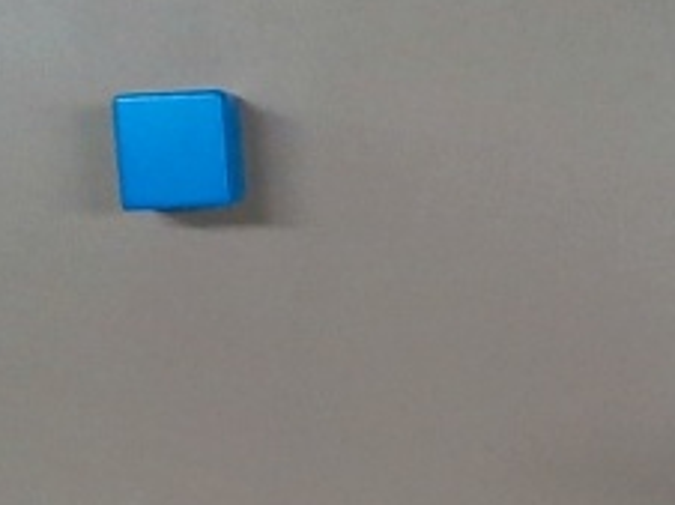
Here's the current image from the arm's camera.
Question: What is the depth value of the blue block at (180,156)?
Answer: 50.3 cm

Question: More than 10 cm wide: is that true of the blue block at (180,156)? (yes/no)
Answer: No

